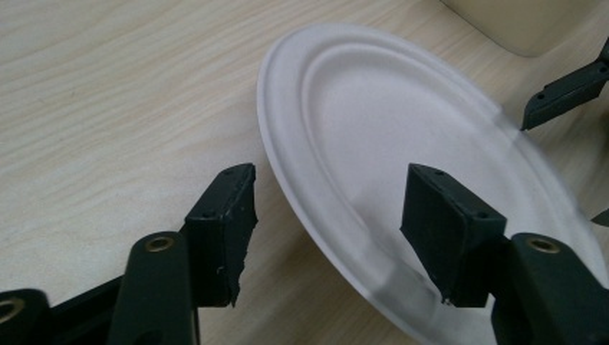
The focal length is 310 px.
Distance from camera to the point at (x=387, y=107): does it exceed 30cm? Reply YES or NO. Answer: NO
